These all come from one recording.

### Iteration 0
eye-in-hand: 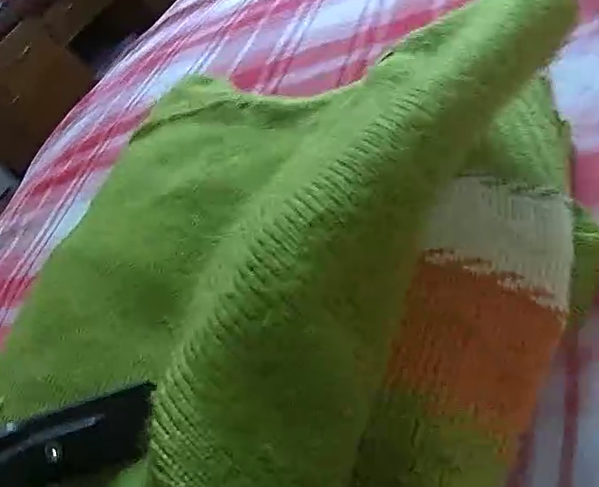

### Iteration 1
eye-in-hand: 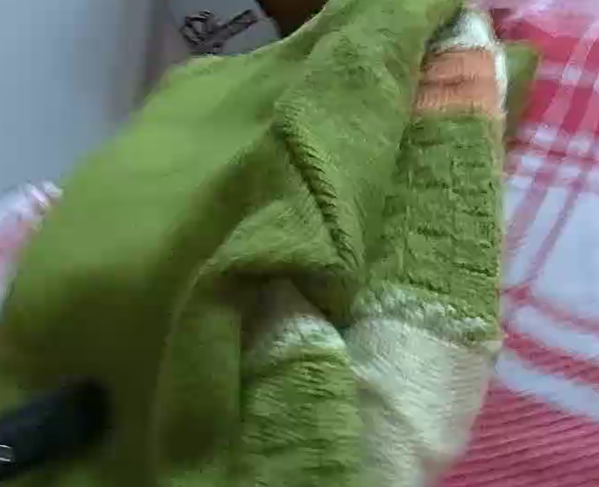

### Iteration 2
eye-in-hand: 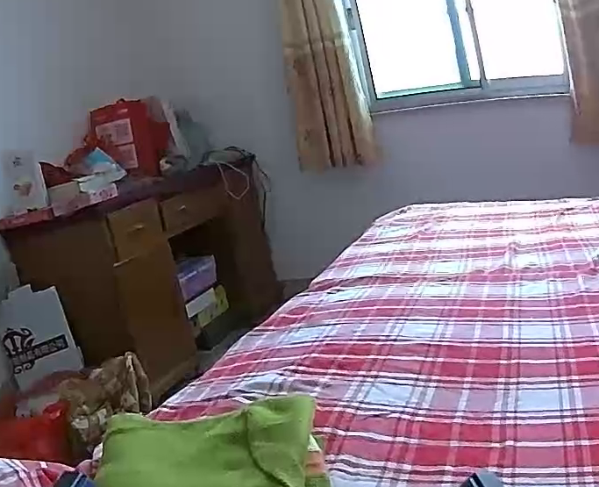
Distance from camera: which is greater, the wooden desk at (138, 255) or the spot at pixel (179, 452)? The wooden desk at (138, 255).
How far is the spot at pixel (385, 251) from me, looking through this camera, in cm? Around 120.6 cm.
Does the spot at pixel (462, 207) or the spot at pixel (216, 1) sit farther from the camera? The spot at pixel (216, 1).
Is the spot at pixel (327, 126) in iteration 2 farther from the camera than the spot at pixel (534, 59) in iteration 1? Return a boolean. True
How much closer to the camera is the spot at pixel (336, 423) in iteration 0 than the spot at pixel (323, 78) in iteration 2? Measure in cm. 232.7 cm.
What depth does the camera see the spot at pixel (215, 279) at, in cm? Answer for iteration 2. Around 239.0 cm.
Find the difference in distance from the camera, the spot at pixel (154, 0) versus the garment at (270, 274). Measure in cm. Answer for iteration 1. Around 158.7 cm.
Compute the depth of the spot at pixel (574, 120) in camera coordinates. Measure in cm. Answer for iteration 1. Around 16.5 cm.
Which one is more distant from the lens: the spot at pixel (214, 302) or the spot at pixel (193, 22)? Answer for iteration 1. The spot at pixel (193, 22).
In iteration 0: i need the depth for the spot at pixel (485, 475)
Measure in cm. Around 8.9 cm.
